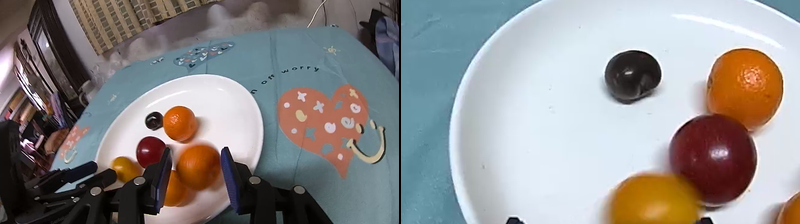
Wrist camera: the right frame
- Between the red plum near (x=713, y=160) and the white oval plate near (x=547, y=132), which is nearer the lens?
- the red plum
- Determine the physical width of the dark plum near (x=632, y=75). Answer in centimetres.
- 3.2 centimetres
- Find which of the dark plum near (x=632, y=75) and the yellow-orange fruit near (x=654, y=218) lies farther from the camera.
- the dark plum
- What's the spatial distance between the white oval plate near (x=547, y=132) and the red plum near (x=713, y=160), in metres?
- 0.088 metres
